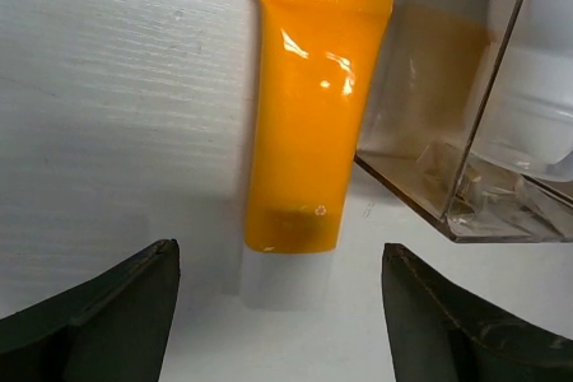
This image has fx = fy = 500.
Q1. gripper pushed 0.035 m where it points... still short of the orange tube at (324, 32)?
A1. yep

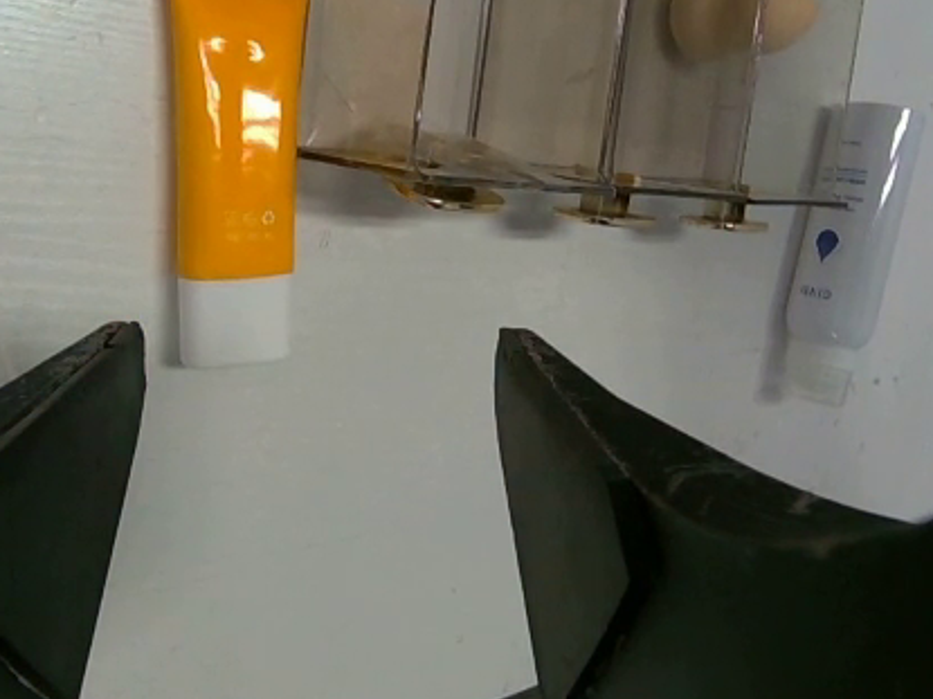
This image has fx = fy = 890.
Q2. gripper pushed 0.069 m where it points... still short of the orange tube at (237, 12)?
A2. yep

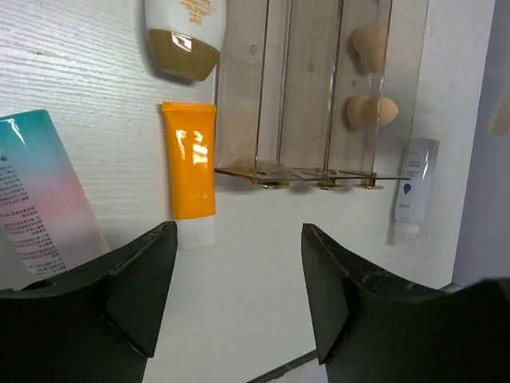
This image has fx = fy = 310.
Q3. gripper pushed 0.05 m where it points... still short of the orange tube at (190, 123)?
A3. yep

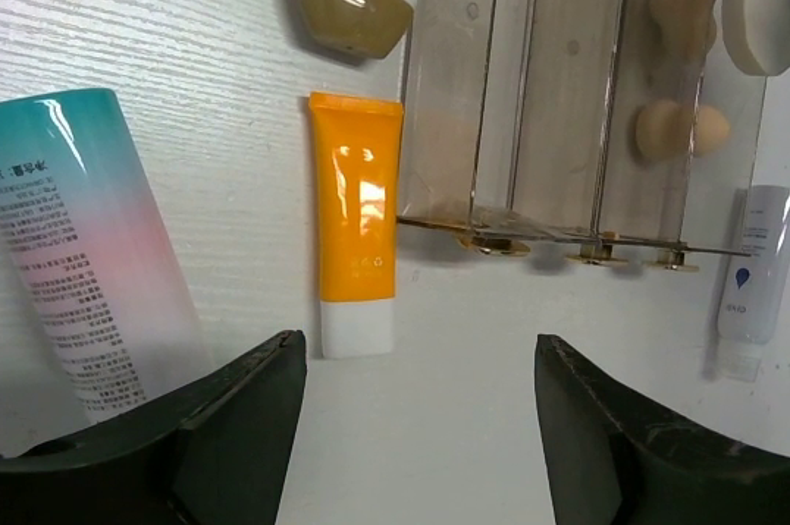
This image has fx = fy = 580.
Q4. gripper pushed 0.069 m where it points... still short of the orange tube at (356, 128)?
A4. yep

